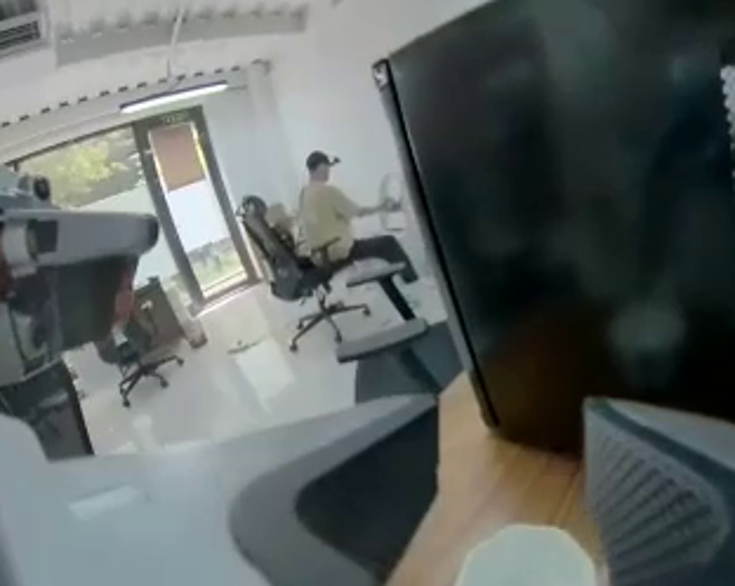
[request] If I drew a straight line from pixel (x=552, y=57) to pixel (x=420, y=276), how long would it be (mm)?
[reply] Just about 3105 mm.
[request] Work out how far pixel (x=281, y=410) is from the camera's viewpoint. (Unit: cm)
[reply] Around 234.6 cm.
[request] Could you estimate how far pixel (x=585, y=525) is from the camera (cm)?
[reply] I'd say 29.5 cm.
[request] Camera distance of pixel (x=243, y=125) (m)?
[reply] Roughly 4.836 m from the viewpoint.
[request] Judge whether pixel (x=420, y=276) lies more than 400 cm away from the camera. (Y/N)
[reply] N.
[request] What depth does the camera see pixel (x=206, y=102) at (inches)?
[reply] That's 179.5 in.
